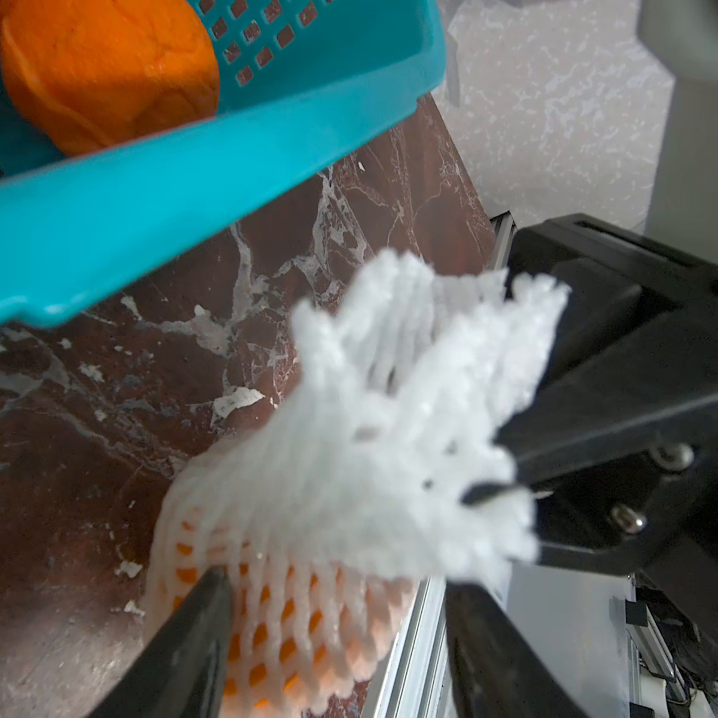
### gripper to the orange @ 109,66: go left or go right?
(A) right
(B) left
(B) left

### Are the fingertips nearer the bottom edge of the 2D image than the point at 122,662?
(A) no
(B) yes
(A) no

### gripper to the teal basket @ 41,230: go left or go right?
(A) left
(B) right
(A) left

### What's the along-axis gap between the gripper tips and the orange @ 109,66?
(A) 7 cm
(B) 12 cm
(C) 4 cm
(A) 7 cm

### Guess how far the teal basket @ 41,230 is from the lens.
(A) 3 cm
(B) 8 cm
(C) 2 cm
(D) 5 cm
(D) 5 cm

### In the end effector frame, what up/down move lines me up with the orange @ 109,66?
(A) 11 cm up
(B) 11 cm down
(A) 11 cm up

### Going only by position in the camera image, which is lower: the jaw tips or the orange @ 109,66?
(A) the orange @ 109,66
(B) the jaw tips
(B) the jaw tips

